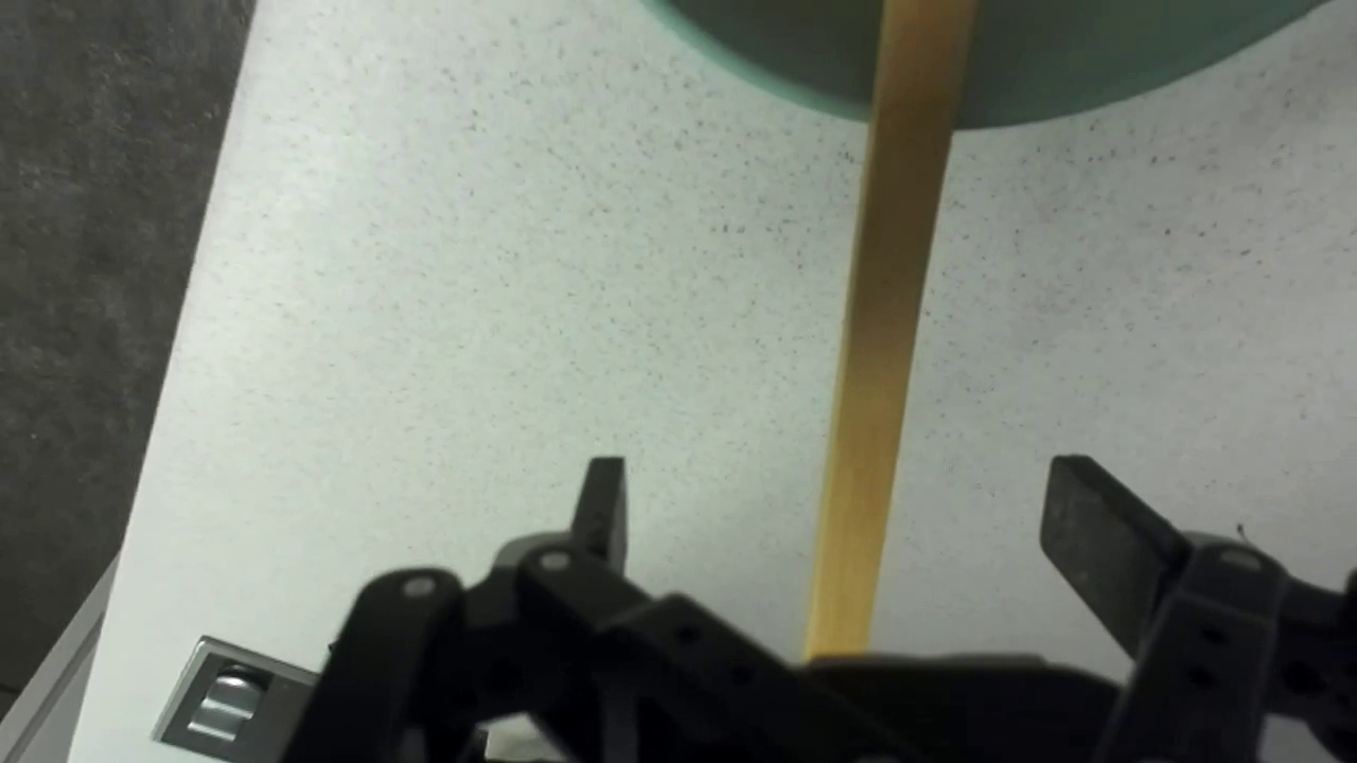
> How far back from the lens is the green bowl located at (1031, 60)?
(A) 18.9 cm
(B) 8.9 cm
(A) 18.9 cm
